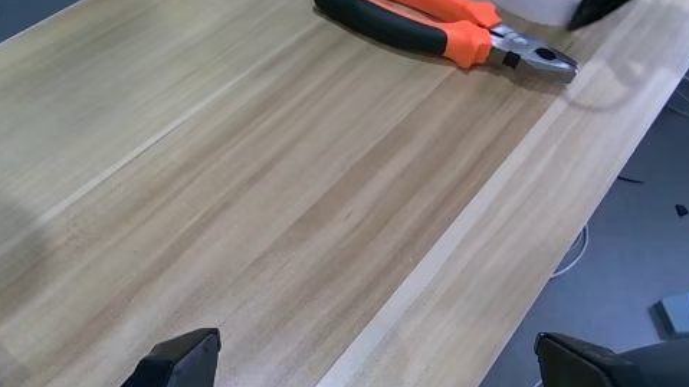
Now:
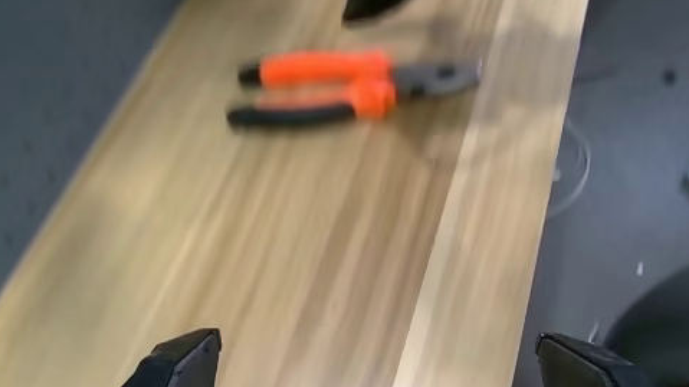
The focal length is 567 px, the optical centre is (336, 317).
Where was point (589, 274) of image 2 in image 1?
hidden
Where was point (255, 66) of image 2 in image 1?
out of view
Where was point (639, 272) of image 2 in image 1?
hidden
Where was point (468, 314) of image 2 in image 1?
[478, 279]
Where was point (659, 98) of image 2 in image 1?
[666, 223]
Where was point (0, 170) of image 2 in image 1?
out of view
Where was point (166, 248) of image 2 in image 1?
[200, 82]
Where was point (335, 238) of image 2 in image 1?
[377, 152]
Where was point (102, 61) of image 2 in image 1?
out of view
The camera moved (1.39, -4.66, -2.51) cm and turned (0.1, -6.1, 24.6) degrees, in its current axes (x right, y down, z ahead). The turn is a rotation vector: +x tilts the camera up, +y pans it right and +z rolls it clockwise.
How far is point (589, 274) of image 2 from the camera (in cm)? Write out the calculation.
Same point in image 1: hidden, so can't triangulate
Depth ≈ 91.7 cm
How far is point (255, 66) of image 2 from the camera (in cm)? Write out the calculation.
Same point in image 1: out of view, so can't triangulate
Depth ≈ 36.0 cm
